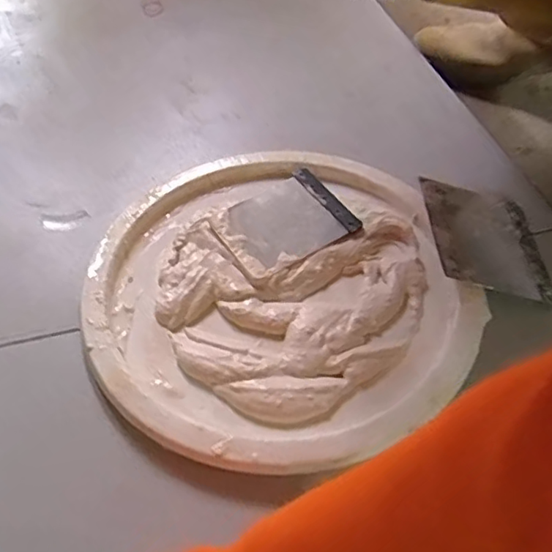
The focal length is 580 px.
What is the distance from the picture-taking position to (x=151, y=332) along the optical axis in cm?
42.8

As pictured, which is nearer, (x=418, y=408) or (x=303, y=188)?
(x=418, y=408)

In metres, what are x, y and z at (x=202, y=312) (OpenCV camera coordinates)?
(-0.056, 0.028, 0.437)

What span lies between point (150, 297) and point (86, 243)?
0.088 meters

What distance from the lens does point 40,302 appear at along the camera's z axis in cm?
44.6

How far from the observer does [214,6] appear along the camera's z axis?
771mm

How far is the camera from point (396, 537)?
0.174 m

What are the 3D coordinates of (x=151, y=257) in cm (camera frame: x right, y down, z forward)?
(-10.3, -1.5, 47.3)

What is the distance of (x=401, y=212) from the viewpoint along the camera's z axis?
49.4 centimetres

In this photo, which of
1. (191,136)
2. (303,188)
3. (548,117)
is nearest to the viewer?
(303,188)

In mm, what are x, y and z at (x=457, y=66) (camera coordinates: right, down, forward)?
(218, -250, 687)

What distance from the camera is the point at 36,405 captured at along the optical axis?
400 mm

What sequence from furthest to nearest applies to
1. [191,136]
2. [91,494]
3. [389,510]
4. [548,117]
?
[548,117], [191,136], [91,494], [389,510]

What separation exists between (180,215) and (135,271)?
7.1 centimetres

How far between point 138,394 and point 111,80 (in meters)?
0.413

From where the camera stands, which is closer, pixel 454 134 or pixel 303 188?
pixel 303 188

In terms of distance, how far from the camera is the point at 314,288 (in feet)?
1.485

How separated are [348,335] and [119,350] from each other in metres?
0.163

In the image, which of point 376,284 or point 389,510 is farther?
point 376,284

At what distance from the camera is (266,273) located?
17.55 inches

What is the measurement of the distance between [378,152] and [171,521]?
39.2 cm

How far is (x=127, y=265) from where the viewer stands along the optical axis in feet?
1.526
